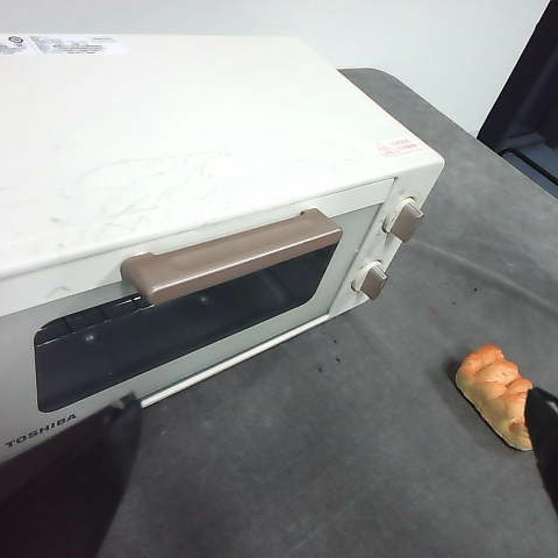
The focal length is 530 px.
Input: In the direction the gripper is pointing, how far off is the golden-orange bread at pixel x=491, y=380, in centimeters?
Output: 34.4 cm
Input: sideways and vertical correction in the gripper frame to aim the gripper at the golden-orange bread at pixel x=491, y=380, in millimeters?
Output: 151 mm right, 202 mm down
